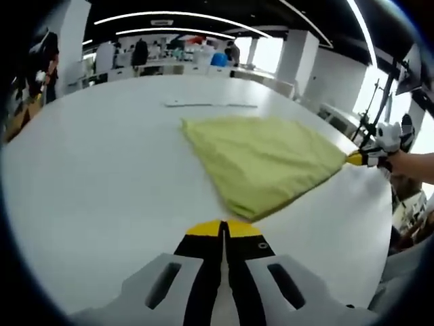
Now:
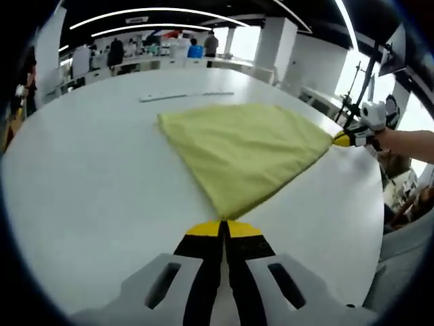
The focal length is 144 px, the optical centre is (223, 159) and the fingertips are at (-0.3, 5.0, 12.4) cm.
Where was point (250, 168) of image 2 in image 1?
[266, 179]
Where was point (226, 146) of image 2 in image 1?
[245, 156]
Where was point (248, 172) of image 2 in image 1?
[263, 183]
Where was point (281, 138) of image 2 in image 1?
[296, 153]
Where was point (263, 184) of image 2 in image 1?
[278, 196]
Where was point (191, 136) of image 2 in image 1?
[213, 143]
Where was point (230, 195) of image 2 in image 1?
[246, 203]
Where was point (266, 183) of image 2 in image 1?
[280, 195]
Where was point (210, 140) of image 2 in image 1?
[230, 150]
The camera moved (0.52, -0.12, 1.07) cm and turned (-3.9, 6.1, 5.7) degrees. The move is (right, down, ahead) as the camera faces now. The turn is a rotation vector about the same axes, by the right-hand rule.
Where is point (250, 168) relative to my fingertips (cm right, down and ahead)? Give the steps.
Match in image 1: (266, 179)
Lens distortion: small
With the camera's turn undone = (266, 179) rotated by (3.9, -6.1, -5.7) degrees = (251, 165)
Parallax in y = 165 - 168 = -3 px, too small to triangulate
Estimated depth ≈ 16.8 cm
Right of the camera = (x - centre x) * depth / focal length = (250 - 223) * 16.8 / 144 = 3.2 cm
Down from the camera = (y - centre y) * depth / focal length = (168 - 159) * 16.8 / 144 = 1.1 cm
From the fingertips = (right, down, depth) - fingertips = (3.2, 1.1, 16.8) - (-0.3, 5.0, 12.4) = (3.5, -3.9, 4.4) cm
Would closing now pinch that exact spot? no
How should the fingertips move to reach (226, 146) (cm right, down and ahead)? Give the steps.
Match in image 1: (245, 156)
Lens distortion: small
With the camera's turn undone = (245, 156) rotated by (3.9, -6.1, -5.7) degrees = (229, 145)
Parallax in x = 229 - 226 = 3 px, too small to triangulate
Estimated depth ≈ 19.6 cm
Right of the camera = (x - centre x) * depth / focal length = (226 - 223) * 19.6 / 144 = 0.4 cm
Down from the camera = (y - centre y) * depth / focal length = (146 - 159) * 19.6 / 144 = -1.8 cm
From the fingertips = (right, down, depth) - fingertips = (0.4, -1.8, 19.6) - (-0.3, 5.0, 12.4) = (0.7, -6.8, 7.2) cm
Would closing now pinch that exact spot? no
